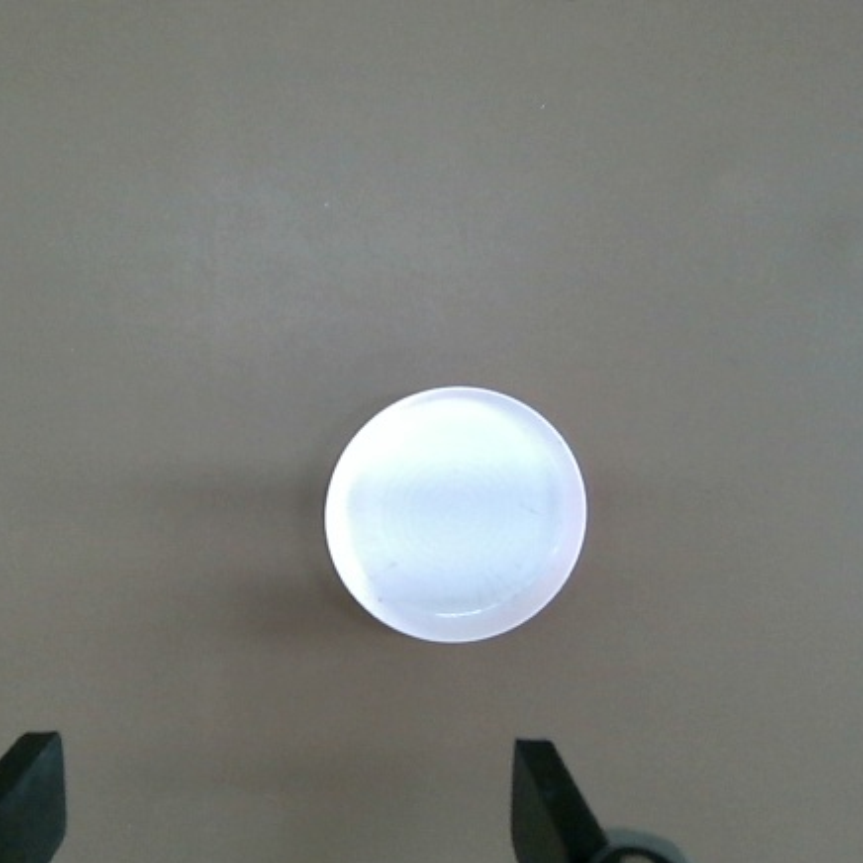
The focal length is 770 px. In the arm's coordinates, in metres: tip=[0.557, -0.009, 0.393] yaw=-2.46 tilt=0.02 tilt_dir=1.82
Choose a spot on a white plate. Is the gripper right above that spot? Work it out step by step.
White plate: pixel (456, 495)
Where the gripper would land: (328, 492)
Offset right in the image ≈ 0.092 m
Offset up in the image ≈ -0.005 m
Image right, in the arm's axes = (cos(yaw), sin(yaw)) = (cos(-2.46), sin(-2.46)) = (-0.777, -0.630)
Image up, in the arm's axes = (-sin(yaw), cos(yaw)) = (0.630, -0.777)
Move = offset right × image right + offset up × image up = 0.092 × (-0.777, -0.630) + (-0.005) × (0.630, -0.777) = (-0.075, -0.054) m
New position = tip + move = (0.557, -0.009) + (-0.075, -0.054) = (0.482, -0.063) m
Length of the move = √((-0.075)² + (-0.054)²) = 0.092 m
Lined up (within 0.02 m)? 0.092 ≥ 0.02, so no
